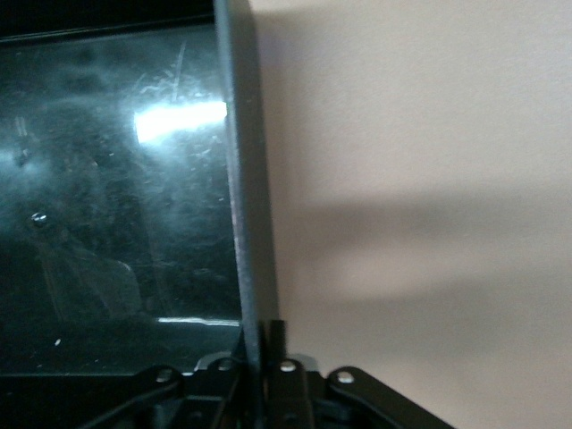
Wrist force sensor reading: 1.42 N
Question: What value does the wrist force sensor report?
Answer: The wrist force sensor reports 1.42 N.

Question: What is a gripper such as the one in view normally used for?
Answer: It is normally used for grasping and holding objects.

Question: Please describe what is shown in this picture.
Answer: The picture shows a black gripper at the bottom edge, with its fingers at a thin dark upright edge that separates a glossy, scratched dark surface on the left from a plain beige surface on the right.

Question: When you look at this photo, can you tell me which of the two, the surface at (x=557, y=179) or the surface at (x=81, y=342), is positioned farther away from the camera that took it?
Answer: The surface at (x=81, y=342)

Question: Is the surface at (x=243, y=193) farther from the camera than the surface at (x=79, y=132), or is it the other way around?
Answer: The surface at (x=79, y=132)

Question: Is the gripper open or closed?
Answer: Nearly closed

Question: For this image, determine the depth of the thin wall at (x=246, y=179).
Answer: About 4.7 in

